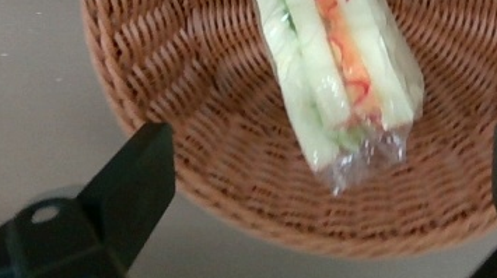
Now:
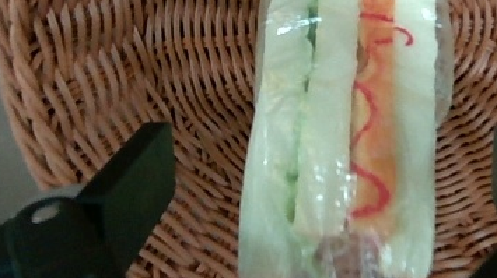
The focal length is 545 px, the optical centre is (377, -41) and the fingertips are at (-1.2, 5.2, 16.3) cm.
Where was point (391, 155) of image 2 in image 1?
[362, 64]
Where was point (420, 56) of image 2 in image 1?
[357, 3]
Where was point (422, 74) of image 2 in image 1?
[362, 12]
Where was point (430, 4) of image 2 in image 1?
out of view
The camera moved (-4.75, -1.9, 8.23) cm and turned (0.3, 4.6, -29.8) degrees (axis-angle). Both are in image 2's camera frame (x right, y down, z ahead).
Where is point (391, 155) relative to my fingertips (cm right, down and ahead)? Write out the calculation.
Same point in image 1: (362, 64)
Lens distortion: small
Corrected for the turn = (362, 64) rotated by (-0.3, -4.6, 29.8) degrees = (268, 35)
Disparity in x = 268 - 391 = -123 px
Pixels from centre = 268 - 377 = -109 px
Depth = (focal length * move right - pixels from centre * move ahead) / disparity = (545 * (-4.75) - (-109) * 8.23) / (-123) = (-2588.75 - (-897.07)) / (-123) = -1691.68 / (-123) = 13.8 cm
Right of the camera = (x - centre x) * depth / focal length = (391 - 377) * 13.8 / 545 = 0.4 cm
Down from the camera = (y - centre y) * depth / focal length = (155 - (-41)) * 13.8 / 545 = 5.0 cm
Offset = (right, down, depth) - fingertips = (0.4, 5.0, 13.8) - (-1.2, 5.2, 16.3) = (1.6, -0.2, -2.5) cm
Between the fingers? maybe
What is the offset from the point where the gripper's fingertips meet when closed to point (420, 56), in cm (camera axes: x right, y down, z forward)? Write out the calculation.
Same point in image 1: (357, 3)
Lens distortion: small
Corrected for the turn = (357, 3) rotated by (-0.3, -4.6, 29.8) degrees = (295, -21)
Disparity in x = 295 - 420 = -125 px
Pixels from centre = 295 - 377 = -82 px
Depth = (focal length * move right - pixels from centre * move ahead) / disparity = (545 * (-4.75) - (-82) * 8.23) / (-125) = (-2588.75 - (-674.86)) / (-125) = -1913.89 / (-125) = 15.3 cm
Right of the camera = (x - centre x) * depth / focal length = (420 - 377) * 15.3 / 545 = 1.2 cm
Down from the camera = (y - centre y) * depth / focal length = (56 - (-41)) * 15.3 / 545 = 2.7 cm
Offset = (right, down, depth) - fingertips = (1.2, 2.7, 15.3) - (-1.2, 5.2, 16.3) = (2.4, -2.5, -1.0) cm
Between the fingers? no
